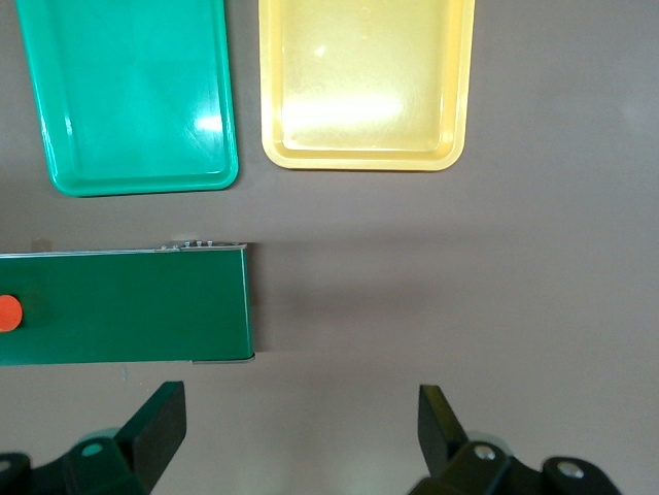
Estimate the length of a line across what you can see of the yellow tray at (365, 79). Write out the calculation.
Physical size ≈ 26.6 cm
Edge pixels: (262, 85), (467, 85)
Size in pixels = 467 − 262 = 205 px
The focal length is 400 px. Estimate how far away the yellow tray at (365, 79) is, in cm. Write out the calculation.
Distance from the camera = focal length × physical size / size in pixels = 400 × 26.6 / 205 = 51.9 cm
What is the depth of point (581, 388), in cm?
62.0
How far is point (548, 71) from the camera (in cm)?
52.6
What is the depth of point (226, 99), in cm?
51.5
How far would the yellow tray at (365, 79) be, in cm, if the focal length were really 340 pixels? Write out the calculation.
Distance from the camera = focal length × physical size / size in pixels = 340 × 26.6 / 205 = 44.1 cm
